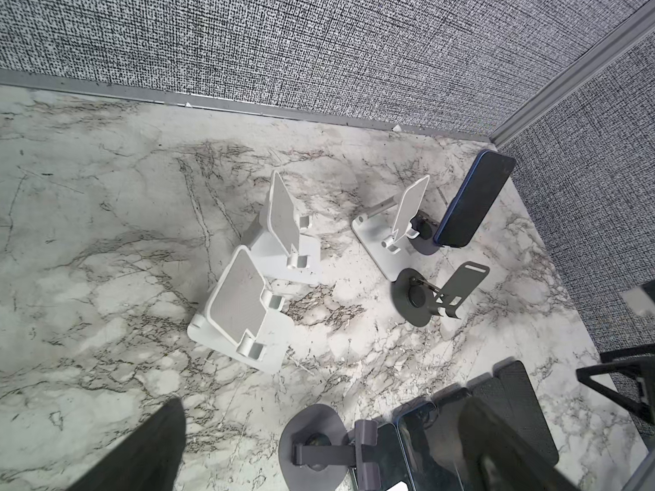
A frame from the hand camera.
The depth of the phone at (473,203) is 18 inches.
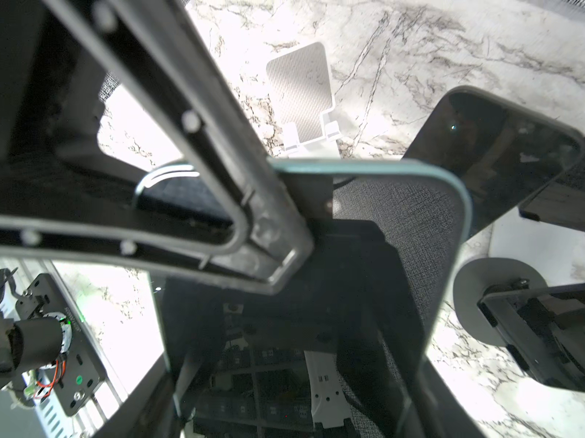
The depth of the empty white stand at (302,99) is 10 inches.
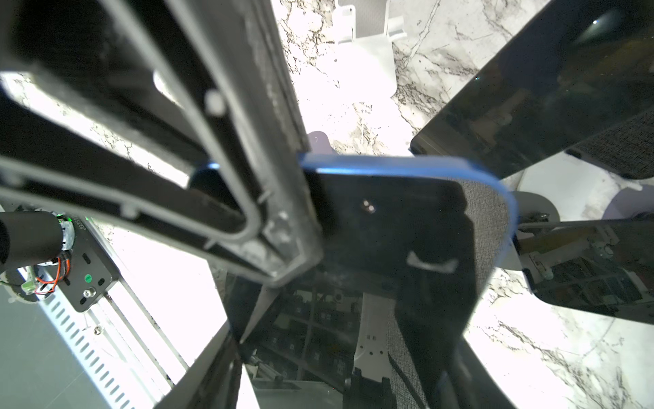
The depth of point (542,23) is 5 inches.
